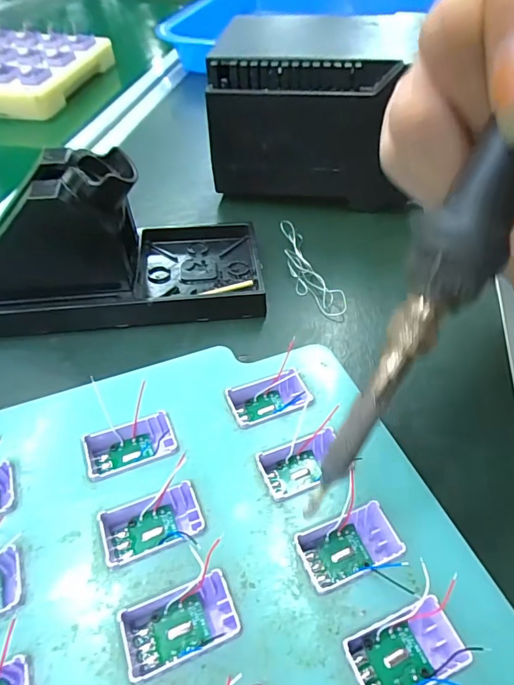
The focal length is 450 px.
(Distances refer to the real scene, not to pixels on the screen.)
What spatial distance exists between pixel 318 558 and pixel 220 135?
26.7cm

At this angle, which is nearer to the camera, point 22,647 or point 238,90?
point 22,647

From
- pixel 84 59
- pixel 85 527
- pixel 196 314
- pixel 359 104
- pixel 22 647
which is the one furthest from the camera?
pixel 84 59

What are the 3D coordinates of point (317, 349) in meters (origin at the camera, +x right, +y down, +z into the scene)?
(0.027, 0.003, 0.195)

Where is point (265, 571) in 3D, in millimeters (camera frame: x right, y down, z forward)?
(3, 70, 131)

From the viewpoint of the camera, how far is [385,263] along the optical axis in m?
0.296

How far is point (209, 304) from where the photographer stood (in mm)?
243

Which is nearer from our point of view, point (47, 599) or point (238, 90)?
point (47, 599)

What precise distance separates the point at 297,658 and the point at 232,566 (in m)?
0.031

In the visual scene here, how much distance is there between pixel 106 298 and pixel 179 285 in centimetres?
4.1

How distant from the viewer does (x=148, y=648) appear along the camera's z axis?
124 mm

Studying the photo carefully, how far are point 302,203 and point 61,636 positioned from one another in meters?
0.292

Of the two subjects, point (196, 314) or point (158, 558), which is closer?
point (158, 558)

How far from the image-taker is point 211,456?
15.9cm

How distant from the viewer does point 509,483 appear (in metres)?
0.178

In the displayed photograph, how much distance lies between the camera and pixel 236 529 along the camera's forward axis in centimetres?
14.0

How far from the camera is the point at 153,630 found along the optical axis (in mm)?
128

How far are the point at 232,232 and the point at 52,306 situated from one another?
11.7cm

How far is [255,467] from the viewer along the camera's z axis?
15.6 centimetres

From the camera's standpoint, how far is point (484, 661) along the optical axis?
0.112 m

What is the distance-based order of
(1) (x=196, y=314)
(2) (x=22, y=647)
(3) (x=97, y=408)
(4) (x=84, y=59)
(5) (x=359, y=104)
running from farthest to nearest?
(4) (x=84, y=59) > (5) (x=359, y=104) > (1) (x=196, y=314) > (3) (x=97, y=408) > (2) (x=22, y=647)

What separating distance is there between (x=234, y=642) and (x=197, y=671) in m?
0.012

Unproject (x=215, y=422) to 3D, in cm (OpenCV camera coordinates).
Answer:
(-1.6, 3.1, 17.1)
